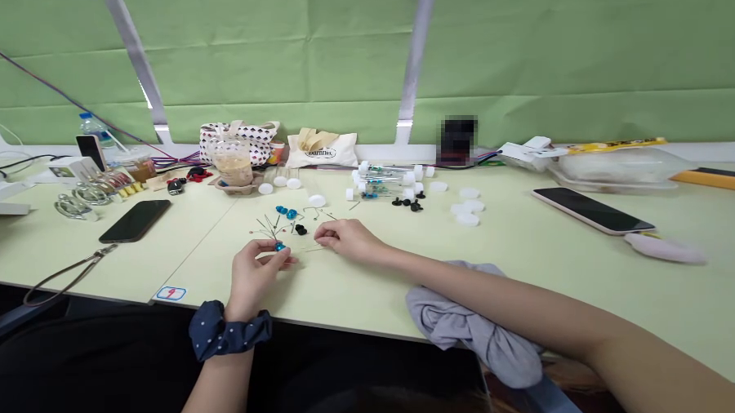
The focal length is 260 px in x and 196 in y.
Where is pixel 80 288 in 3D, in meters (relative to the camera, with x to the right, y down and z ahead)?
(-0.439, 0.174, 0.324)

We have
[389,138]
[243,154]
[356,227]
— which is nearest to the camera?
[356,227]

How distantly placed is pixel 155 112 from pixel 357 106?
2.204 ft

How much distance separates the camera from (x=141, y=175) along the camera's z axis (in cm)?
57.9

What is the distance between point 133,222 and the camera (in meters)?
0.45

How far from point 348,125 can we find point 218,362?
69.0 cm

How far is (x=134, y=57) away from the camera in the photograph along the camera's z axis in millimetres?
549

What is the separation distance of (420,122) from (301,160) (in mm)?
346

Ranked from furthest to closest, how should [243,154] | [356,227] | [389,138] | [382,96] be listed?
[389,138] > [382,96] > [243,154] > [356,227]

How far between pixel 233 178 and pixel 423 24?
0.64 metres

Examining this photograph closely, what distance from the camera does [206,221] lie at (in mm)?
481

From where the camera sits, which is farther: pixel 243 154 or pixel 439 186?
pixel 439 186

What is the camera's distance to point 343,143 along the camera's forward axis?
0.70 m

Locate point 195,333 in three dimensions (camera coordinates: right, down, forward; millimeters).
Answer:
(-182, 182, 260)

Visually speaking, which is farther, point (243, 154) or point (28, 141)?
point (28, 141)

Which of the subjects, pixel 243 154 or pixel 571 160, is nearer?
pixel 243 154

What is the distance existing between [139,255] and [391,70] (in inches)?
29.46

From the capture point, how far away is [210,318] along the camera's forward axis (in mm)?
269

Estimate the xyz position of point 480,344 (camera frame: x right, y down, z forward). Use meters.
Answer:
(0.109, 0.187, 0.330)

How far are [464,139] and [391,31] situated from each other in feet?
1.27

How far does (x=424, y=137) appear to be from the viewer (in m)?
0.75

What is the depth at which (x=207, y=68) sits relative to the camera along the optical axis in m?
0.56

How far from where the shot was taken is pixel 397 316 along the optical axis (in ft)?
1.16
